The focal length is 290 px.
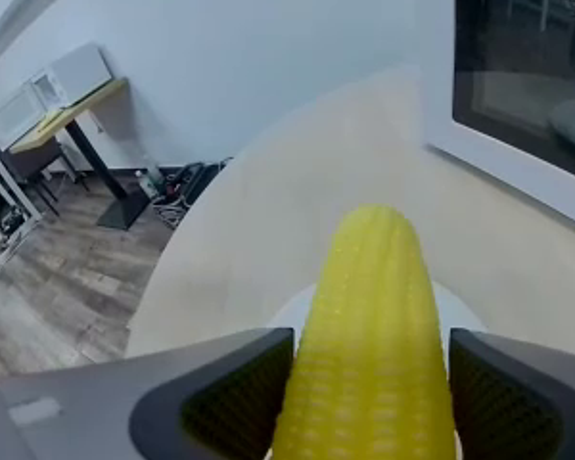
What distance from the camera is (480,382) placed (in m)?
0.06

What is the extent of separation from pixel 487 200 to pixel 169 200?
5.409 feet

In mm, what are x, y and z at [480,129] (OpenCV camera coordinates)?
(163, -86, 201)

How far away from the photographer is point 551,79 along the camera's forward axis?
0.12 m

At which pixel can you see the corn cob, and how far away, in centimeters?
(365,424), 6.5 centimeters

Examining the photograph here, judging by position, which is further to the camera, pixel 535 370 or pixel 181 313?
pixel 181 313

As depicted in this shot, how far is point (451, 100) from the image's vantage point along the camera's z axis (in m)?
0.21

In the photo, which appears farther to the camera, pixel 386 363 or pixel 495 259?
pixel 495 259

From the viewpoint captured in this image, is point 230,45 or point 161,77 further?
point 161,77

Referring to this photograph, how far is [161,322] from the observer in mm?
254

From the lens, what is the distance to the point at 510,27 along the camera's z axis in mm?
126

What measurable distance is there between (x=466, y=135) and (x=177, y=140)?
70.59 inches

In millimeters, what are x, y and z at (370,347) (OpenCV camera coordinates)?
(22, 35, 79)

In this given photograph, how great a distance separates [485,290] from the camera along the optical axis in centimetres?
17.1

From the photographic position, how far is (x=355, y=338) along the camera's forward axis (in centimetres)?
8.2

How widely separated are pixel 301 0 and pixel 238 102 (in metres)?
0.58

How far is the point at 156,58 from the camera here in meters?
1.33

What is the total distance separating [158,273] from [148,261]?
1373 millimetres
